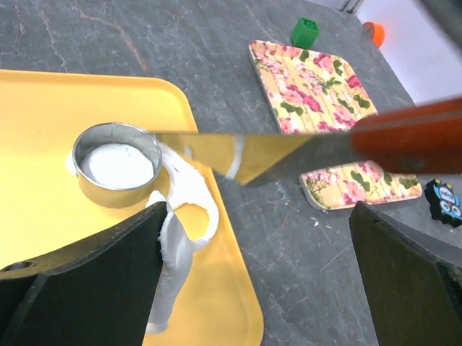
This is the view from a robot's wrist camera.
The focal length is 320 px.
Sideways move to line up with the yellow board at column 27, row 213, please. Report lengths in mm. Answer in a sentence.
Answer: Seen from the wrist camera, the yellow board at column 27, row 213 is offset from the fingertips by 184 mm left.
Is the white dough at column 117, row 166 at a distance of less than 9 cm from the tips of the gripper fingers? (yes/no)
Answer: no
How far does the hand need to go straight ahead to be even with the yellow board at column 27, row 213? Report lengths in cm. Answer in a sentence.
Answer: The along-axis distance from the fingertips to the yellow board at column 27, row 213 works out to 4.9 cm.
